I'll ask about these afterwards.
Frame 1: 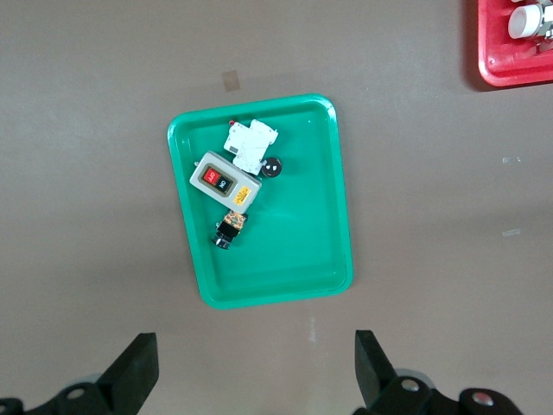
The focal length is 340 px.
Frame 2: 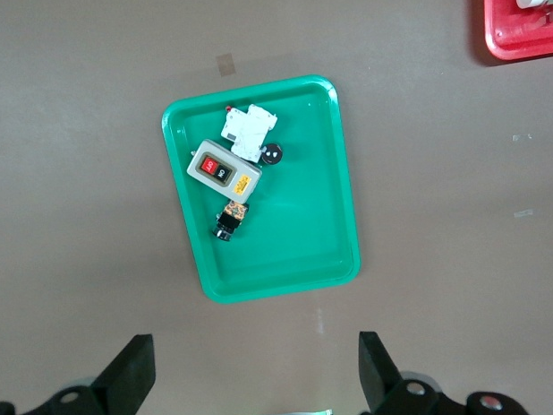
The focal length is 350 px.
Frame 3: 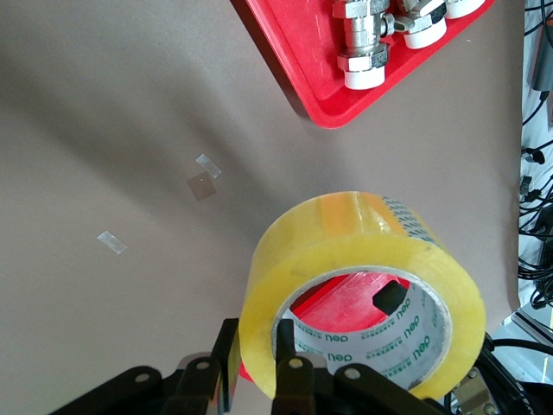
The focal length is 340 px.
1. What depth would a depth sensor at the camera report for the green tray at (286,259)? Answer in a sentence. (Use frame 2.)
The camera is 590 mm from the green tray at (286,259).
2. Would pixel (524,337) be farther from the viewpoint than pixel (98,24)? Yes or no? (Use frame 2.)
Yes.
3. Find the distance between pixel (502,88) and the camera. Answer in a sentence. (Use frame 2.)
I'd estimate 524 mm.
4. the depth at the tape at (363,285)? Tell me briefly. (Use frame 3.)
Close to 556 mm.
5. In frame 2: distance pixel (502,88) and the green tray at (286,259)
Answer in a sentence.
I get 431 mm.
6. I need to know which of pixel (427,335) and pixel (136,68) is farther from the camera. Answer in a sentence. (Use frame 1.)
Pixel (427,335) is farther.
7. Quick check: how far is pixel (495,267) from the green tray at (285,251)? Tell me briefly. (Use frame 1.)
About 375 mm apart.
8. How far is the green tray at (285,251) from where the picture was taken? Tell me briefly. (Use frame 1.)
Roughly 584 mm.
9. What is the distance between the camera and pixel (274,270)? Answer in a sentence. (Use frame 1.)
Pixel (274,270) sits about 592 mm away.
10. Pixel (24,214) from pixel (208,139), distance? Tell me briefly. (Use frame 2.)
Straight line: 335 mm.
